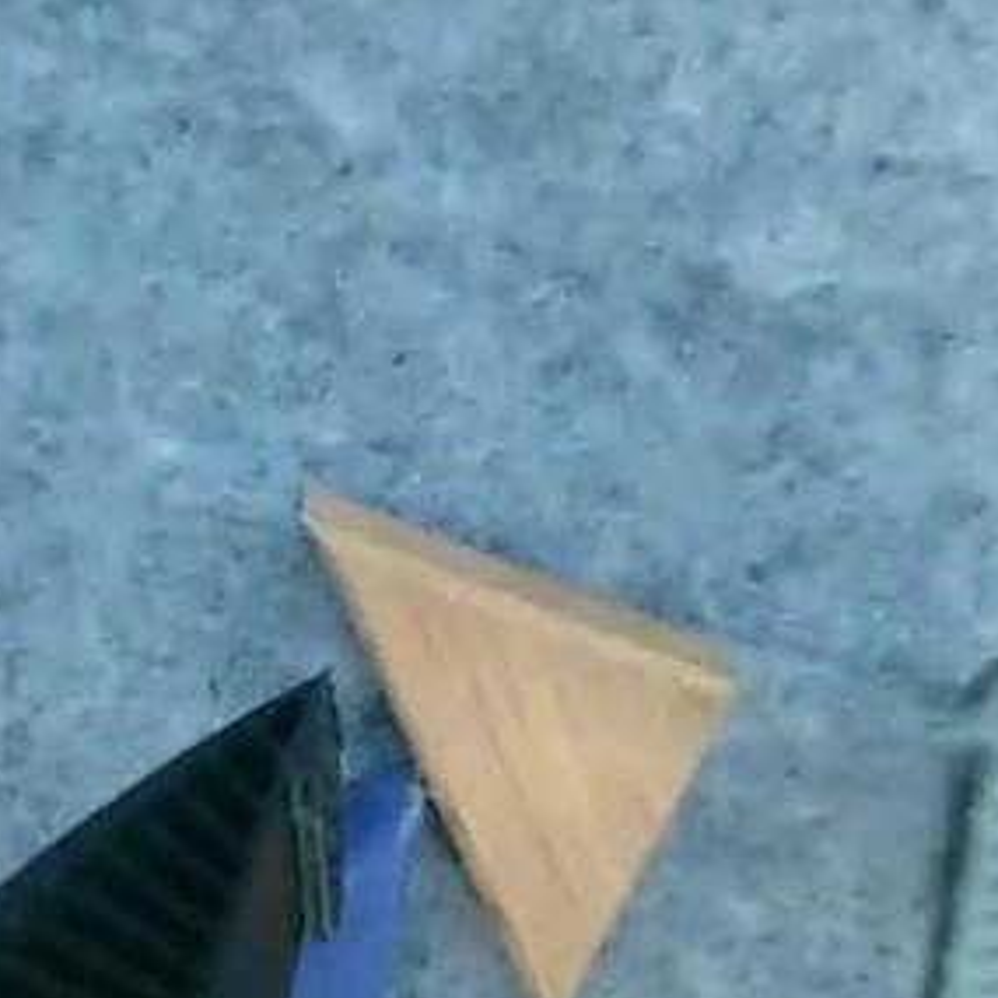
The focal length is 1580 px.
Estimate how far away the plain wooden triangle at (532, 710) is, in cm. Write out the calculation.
Actual span ≈ 2.3 cm
Edges: (418, 764), (698, 634)
Apparent span = √((698 - 418)² + (764 - 634)²) = 309 px
Distance from the camera = focal length · actual span / apparent span = 1580 · 2.3 / 309 = 11.8 cm
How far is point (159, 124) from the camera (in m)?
0.11
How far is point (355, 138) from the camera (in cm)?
10.7
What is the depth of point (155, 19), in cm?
10.5
